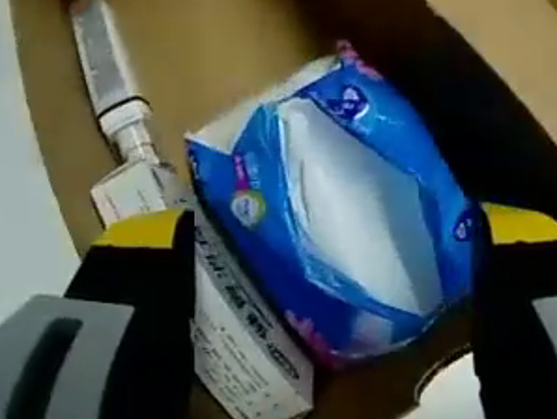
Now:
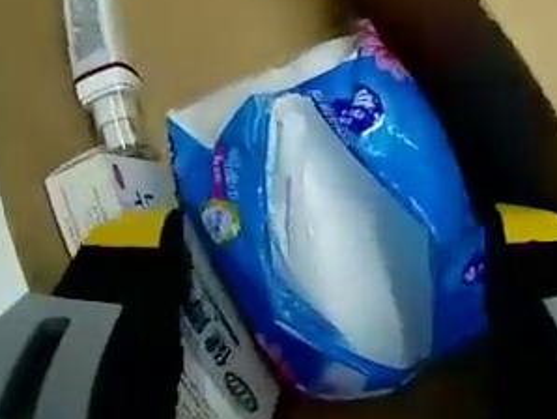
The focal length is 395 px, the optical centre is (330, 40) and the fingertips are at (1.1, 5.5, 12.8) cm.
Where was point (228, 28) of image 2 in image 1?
[226, 61]
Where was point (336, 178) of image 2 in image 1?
[339, 156]
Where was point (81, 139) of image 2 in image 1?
[108, 164]
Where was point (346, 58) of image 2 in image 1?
[332, 69]
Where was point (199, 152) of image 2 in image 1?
[219, 158]
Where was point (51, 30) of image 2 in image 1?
[71, 74]
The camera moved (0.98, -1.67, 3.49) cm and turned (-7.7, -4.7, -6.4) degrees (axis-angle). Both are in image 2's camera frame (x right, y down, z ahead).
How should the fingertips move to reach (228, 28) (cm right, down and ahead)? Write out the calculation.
Same point in image 1: (226, 61)
Lens distortion: small
With the camera's turn undone = (226, 61) rotated by (7.7, 4.7, 6.4) degrees = (261, -2)
Parallax in x = 261 - 228 = 33 px
Pixels from centre = 261 - 330 = -69 px
Depth = (focal length * move right - pixels from centre * move ahead) / parallax = (395 * 0.98 - (-69) * 3.49) / 33 = (387.1 - (-240.81)) / 33 = 627.91 / 33 = 19.0 cm
Right of the camera = (x - centre x) * depth / focal length = (228 - 330) * 19.0 / 395 = -4.9 cm
Down from the camera = (y - centre y) * depth / focal length = (28 - 40) * 19.0 / 395 = -0.6 cm
Offset = (right, down, depth) - fingertips = (-4.9, -0.6, 19.0) - (1.1, 5.5, 12.8) = (-6.0, -6.1, 6.2) cm
Would the fingertips close on that exact spot? no
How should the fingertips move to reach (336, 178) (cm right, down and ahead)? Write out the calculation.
Same point in image 1: (339, 156)
Lens distortion: small
With the camera's turn undone = (339, 156) rotated by (7.7, 4.7, 6.4) degrees = (361, 103)
Parallax in y = 103 - 178 = -75 px
Pixels from centre = 103 - 40 = 63 px
Depth = (focal length * move down - pixels from centre * move ahead) / parallax = (395 * (-1.67) - 63 * 3.49) / (-75) = (-659.65 - 219.87) / (-75) = -879.52 / (-75) = 11.7 cm
Right of the camera: about 0.2 cm
Down from the camera: about 4.3 cm
Offset = (right, down, depth) - fingertips = (0.2, 4.3, 11.7) - (1.1, 5.5, 12.8) = (-0.9, -1.2, -1.1) cm
Would the fingertips close on that exact spot? maybe
